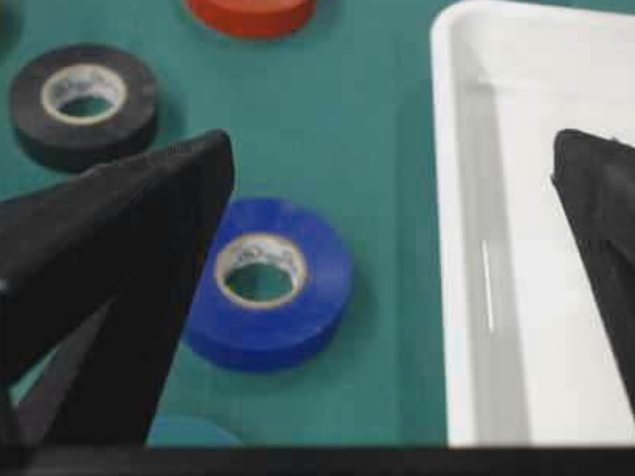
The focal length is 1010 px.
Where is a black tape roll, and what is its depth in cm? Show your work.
Location: (62, 138)
Edges: (14, 123), (158, 88)
Size in pixels = √((158 - 14)² + (123 - 88)²) = 148 px
Real size ≈ 6.3 cm
Distance = focal length · real size / size in pixels = 1010 · 6.3 / 148 = 43.0 cm
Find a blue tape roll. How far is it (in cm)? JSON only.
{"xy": [241, 335], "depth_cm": 38.0}
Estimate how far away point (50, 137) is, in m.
0.430
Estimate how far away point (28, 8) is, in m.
0.502
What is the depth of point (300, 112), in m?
0.485
